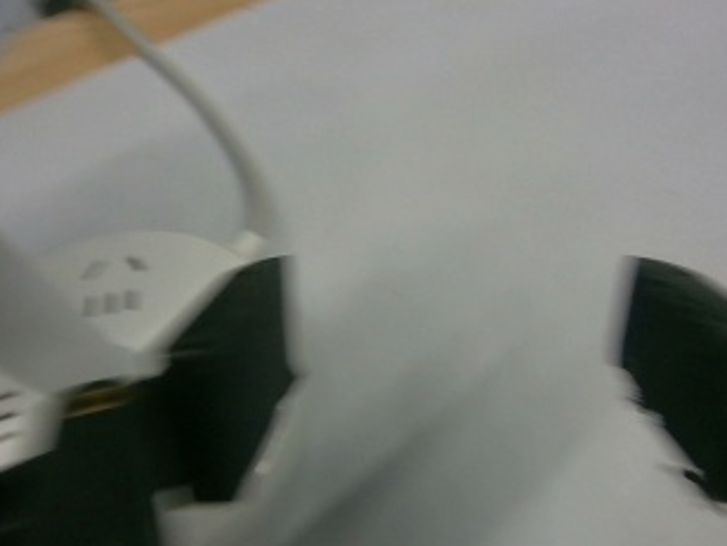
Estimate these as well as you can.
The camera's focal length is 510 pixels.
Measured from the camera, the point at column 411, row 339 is 19.4 centimeters away.
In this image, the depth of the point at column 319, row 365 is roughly 19.1 centimeters.
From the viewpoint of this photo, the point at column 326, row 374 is 18.9 centimeters away.
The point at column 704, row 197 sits 22.3 centimeters from the camera.
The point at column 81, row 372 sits 13.3 centimeters from the camera.
